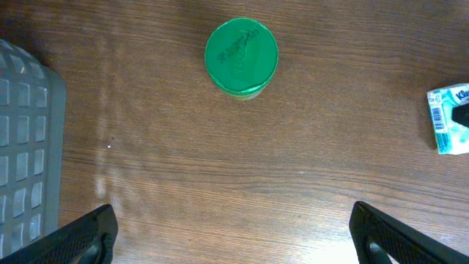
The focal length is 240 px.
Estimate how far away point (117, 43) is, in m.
0.300
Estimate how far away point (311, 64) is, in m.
0.293
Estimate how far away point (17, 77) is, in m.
0.221
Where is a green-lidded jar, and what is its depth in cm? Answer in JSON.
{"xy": [242, 50], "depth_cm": 21.0}
